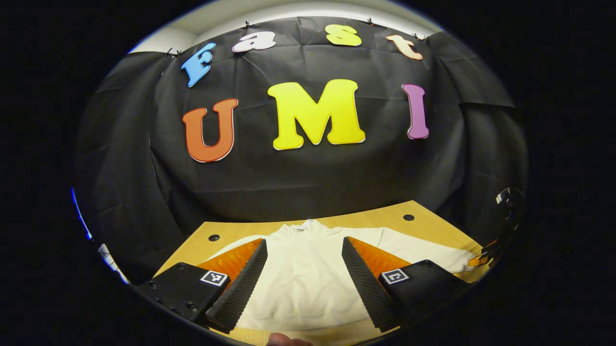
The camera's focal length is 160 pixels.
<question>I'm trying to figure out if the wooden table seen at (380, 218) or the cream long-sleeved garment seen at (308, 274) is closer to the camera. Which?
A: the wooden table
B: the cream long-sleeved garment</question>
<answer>B</answer>
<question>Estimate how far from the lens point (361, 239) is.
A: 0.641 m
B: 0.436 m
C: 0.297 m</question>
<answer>B</answer>
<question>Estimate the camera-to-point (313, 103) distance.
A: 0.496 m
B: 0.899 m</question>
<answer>A</answer>
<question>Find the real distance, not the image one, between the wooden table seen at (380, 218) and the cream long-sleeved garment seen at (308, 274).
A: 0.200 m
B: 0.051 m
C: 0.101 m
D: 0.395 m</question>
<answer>D</answer>
